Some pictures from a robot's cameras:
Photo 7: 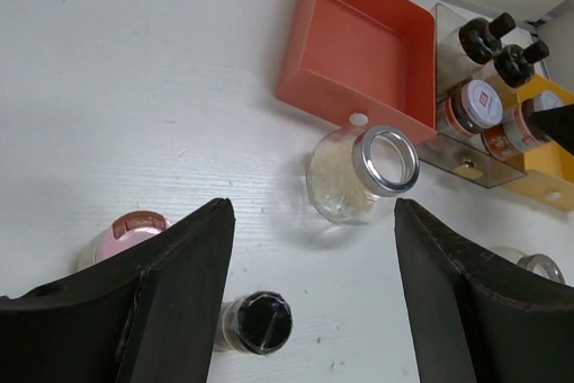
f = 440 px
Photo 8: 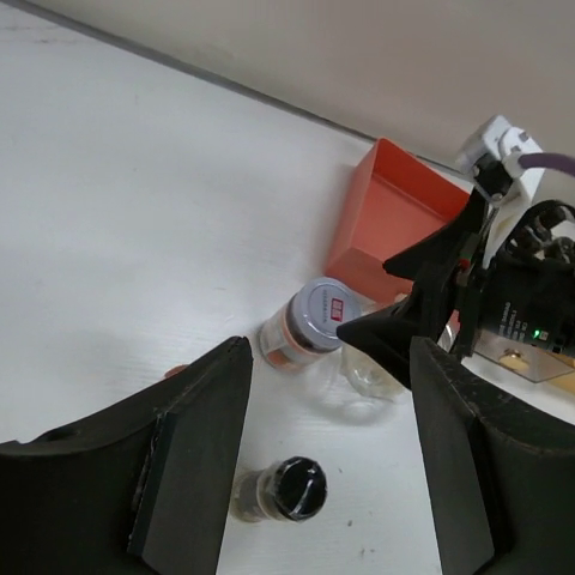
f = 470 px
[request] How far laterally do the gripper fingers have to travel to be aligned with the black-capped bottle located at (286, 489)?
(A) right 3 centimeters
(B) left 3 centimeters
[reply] B
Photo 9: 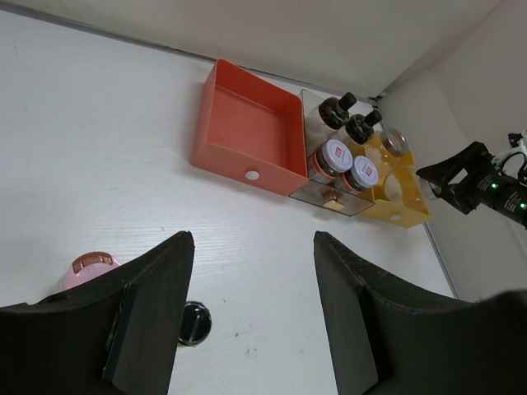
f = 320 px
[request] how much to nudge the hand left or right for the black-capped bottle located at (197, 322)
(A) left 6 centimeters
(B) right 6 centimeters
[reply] A
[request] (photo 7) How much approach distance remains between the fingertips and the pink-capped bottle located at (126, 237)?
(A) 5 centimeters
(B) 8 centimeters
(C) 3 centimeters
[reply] A
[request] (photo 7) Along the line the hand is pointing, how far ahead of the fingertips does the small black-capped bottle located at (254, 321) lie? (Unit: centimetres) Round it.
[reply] 2 centimeters
